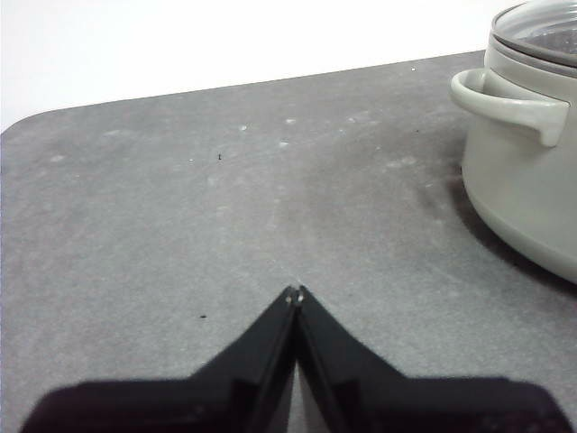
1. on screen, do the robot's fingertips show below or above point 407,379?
above
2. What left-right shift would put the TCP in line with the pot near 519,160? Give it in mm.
right: 132 millimetres
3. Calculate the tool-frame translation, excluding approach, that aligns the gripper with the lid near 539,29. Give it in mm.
right: 186 millimetres, then up: 96 millimetres
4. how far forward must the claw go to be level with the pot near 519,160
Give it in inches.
approximately 4.9 inches
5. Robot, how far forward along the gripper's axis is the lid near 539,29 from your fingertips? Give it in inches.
approximately 8.9 inches
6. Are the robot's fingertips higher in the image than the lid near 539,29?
no
